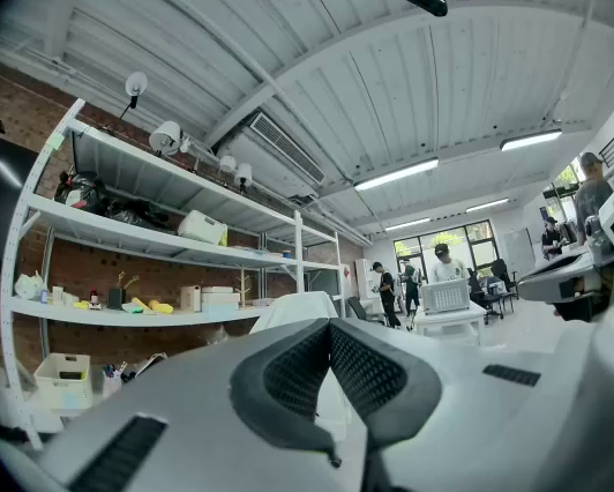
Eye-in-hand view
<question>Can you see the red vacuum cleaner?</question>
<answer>No</answer>
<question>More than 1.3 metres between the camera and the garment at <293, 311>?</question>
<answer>No</answer>
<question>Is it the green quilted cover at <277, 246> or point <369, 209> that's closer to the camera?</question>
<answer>I can't see the green quilted cover here.</answer>
